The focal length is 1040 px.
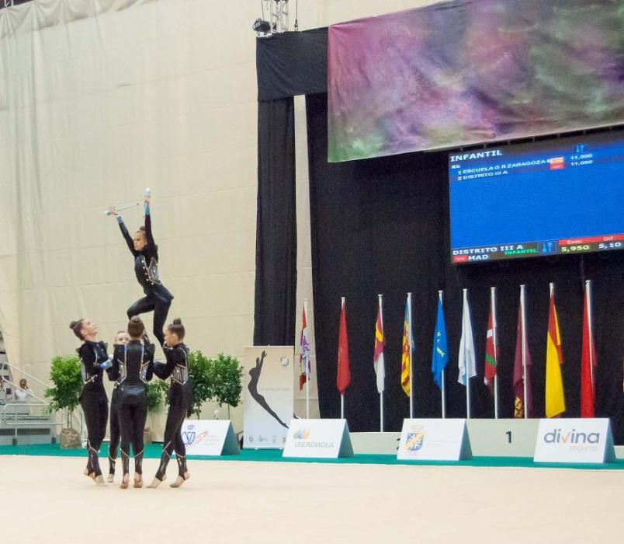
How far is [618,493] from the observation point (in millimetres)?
7363

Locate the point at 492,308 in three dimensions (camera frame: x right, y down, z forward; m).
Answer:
(2.43, 0.50, 13.99)

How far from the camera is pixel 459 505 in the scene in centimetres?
640

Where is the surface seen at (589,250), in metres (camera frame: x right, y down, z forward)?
(3.55, -0.27, 13.33)

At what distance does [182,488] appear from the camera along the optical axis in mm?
8281

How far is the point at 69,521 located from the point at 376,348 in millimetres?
9322

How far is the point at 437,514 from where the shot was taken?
5.87 m

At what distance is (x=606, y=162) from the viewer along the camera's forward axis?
13.4 meters

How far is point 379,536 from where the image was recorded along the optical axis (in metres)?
4.84

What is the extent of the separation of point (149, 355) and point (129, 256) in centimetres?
1061

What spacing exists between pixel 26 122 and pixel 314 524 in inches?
642

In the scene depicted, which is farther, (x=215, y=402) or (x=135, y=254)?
(x=215, y=402)

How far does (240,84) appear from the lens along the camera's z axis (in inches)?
698

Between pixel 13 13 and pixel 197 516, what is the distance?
55.1 ft

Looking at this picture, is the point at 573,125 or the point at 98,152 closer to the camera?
the point at 573,125

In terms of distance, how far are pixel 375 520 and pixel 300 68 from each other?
11174 mm

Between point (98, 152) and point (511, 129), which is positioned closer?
point (511, 129)

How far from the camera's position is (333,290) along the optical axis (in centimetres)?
1611

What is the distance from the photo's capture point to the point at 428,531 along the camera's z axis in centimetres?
501

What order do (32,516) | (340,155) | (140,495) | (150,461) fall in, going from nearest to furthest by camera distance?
1. (32,516)
2. (140,495)
3. (150,461)
4. (340,155)

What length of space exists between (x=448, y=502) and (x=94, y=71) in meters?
14.8

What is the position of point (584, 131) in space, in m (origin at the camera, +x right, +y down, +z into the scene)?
(3.57, -1.83, 13.61)

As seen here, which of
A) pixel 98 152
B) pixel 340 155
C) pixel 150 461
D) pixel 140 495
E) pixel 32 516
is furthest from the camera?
pixel 98 152
